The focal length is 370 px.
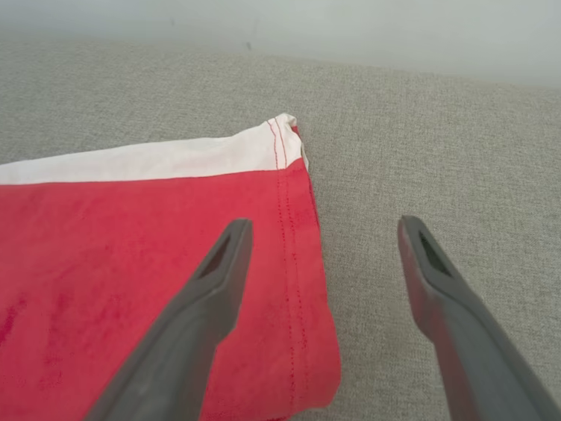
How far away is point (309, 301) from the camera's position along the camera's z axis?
165mm

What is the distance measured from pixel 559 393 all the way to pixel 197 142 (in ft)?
0.744

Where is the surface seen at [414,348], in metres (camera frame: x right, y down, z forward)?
(0.058, 0.061, 0.151)

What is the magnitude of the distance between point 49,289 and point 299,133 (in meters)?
0.153

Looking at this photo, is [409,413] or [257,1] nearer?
[409,413]

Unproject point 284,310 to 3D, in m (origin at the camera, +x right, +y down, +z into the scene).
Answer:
(0.002, 0.044, 0.163)

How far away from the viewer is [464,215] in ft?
0.599

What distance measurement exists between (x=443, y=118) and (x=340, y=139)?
0.071 m

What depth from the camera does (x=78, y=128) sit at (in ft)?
0.840

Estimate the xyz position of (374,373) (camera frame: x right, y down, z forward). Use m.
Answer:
(0.040, 0.069, 0.149)

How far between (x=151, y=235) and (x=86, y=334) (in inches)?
2.08

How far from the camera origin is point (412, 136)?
0.719ft

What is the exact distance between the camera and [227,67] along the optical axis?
28.9 cm

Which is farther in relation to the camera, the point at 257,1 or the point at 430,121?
the point at 257,1

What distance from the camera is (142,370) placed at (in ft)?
0.222

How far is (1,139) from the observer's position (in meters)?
0.256

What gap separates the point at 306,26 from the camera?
397mm

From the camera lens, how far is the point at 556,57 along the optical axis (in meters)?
0.338

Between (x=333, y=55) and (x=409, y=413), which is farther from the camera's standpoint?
(x=333, y=55)

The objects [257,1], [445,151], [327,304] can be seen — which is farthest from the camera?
[257,1]

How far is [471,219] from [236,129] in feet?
0.498

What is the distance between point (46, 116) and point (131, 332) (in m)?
0.177

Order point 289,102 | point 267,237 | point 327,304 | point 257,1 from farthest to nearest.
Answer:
point 257,1
point 289,102
point 267,237
point 327,304
